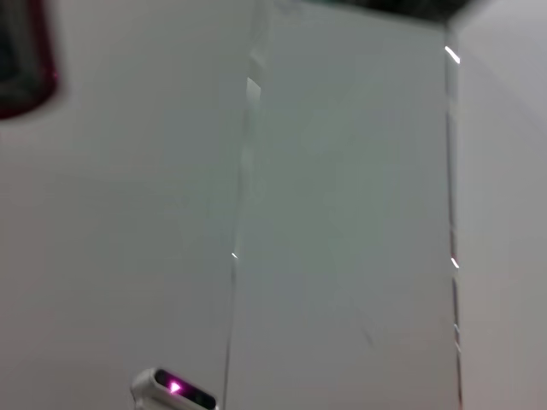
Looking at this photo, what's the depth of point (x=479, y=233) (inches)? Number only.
34.5
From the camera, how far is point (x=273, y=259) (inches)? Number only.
32.2
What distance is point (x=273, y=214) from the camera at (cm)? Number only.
83.2
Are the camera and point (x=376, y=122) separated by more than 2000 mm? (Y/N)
N
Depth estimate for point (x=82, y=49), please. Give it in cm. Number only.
77.9
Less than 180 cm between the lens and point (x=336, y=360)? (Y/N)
Y
